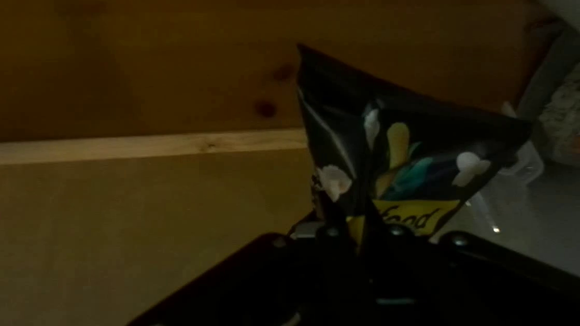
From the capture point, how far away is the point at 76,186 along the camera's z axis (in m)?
0.441

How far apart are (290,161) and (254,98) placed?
0.293 ft

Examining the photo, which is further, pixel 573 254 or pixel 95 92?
pixel 573 254

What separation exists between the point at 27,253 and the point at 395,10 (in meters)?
0.471

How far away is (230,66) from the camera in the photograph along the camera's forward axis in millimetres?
434

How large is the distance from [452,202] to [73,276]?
36.8 cm

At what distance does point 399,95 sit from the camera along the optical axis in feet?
0.493

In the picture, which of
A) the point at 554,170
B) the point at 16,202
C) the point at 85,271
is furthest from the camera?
the point at 554,170

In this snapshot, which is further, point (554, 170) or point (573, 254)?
point (554, 170)

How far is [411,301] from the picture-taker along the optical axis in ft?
0.321

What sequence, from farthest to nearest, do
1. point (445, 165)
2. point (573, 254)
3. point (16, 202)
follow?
point (573, 254) → point (16, 202) → point (445, 165)

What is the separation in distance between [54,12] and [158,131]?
165 mm

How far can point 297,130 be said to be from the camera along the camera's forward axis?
19.59 inches

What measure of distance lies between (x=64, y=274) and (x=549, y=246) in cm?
59.5

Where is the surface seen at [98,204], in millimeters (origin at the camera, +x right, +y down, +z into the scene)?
(-220, 48, 428)

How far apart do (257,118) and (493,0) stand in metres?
0.295

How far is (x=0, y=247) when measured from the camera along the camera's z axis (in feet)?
1.292

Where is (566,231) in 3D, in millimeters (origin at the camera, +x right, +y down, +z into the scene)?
(380, 94, 538)

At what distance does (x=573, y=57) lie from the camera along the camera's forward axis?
48.3 centimetres

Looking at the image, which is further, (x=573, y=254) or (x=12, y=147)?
(x=573, y=254)

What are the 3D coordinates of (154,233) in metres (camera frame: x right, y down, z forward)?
(-0.148, 0.077, 0.408)

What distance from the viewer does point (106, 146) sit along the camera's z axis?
466 millimetres

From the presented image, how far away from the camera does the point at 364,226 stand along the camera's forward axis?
14.3cm
